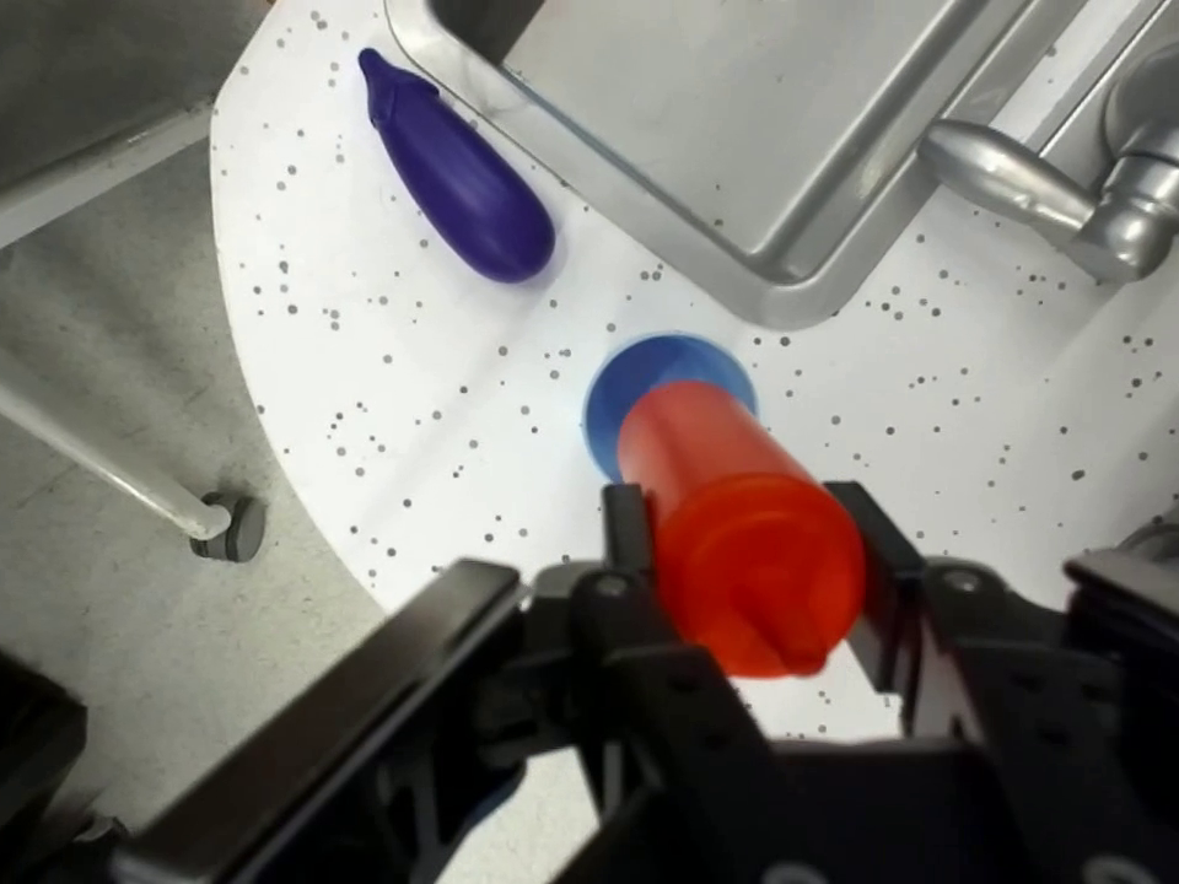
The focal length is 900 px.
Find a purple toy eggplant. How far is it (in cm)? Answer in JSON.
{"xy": [473, 194], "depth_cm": 27.4}
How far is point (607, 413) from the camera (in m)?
0.239
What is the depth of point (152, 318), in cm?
84.9
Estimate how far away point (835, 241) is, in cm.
29.9
